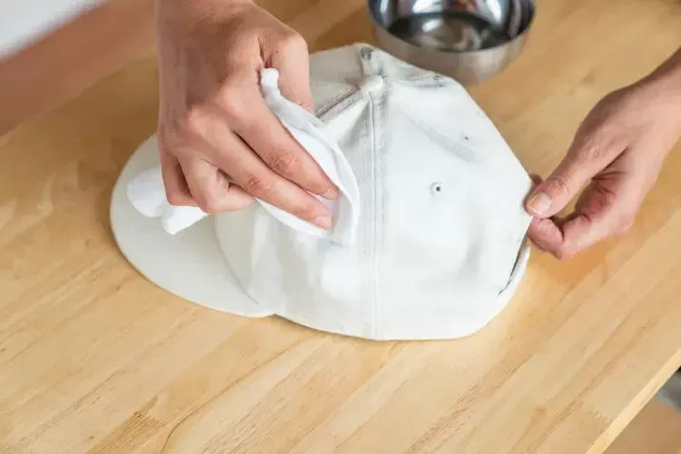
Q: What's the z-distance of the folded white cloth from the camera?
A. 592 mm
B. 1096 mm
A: A
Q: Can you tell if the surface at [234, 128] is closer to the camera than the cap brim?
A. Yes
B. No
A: A
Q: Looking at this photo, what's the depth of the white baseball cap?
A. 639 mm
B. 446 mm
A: A
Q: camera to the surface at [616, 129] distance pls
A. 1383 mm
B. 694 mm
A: B
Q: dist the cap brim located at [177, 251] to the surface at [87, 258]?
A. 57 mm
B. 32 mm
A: A
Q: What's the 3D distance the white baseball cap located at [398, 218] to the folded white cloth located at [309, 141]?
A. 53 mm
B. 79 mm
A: B
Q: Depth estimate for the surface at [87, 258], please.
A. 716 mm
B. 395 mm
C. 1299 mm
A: A
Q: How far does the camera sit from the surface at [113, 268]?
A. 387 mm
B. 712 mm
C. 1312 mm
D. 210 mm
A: B
